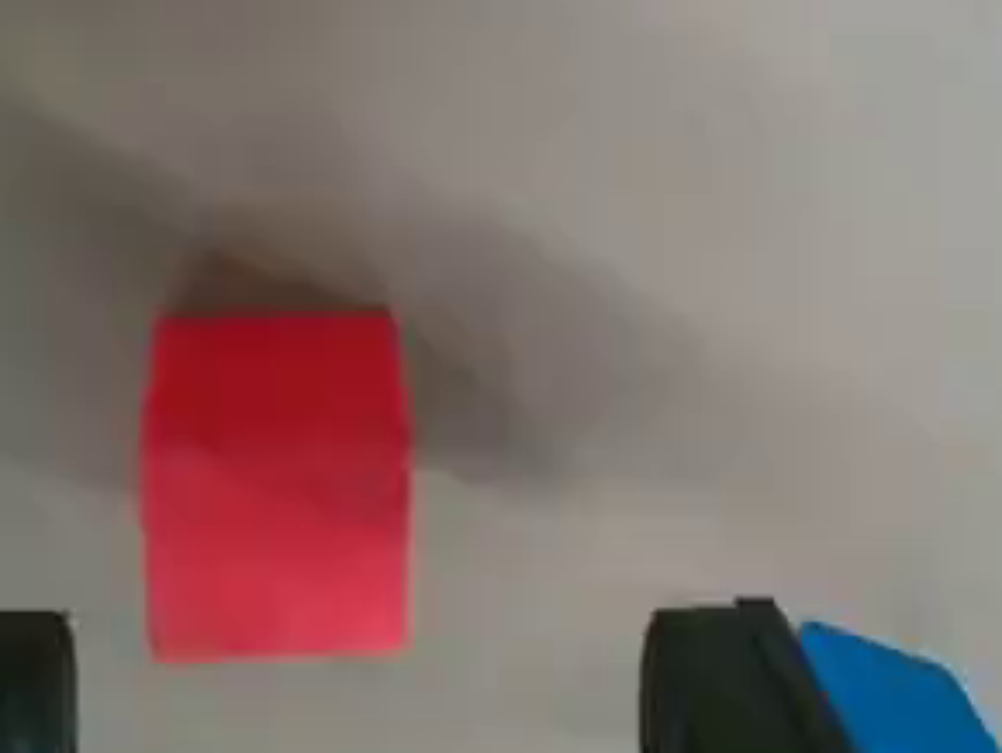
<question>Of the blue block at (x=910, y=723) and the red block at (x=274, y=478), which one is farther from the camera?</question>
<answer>Comparing how far the red block at (x=274, y=478) and the blue block at (x=910, y=723) are from the camera, the farther is the blue block.</answer>
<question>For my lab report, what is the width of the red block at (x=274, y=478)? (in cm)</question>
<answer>The width across the red block at (x=274, y=478) works out to 3.4 centimetres.</answer>
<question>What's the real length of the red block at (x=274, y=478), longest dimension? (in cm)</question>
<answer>A ruler laid along the red block at (x=274, y=478) would read about 4.8 centimetres.</answer>
